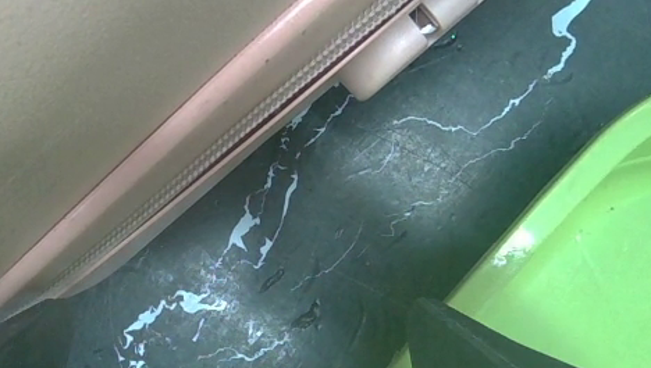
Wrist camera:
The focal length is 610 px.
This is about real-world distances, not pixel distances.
How far does the spot at (93,297) sit from the spot at (276,32)?
0.187 metres
Given the spot at (276,32) and the spot at (93,297), return the one farther from the camera.
the spot at (93,297)
Checking: how far is the spot at (544,111) from my camera right now?
0.247 metres
Seen from the camera, which is farther off, the spot at (431,71) or the spot at (61,336)?
the spot at (431,71)
What's the distance from my viewpoint to the spot at (313,288)?
0.252 metres
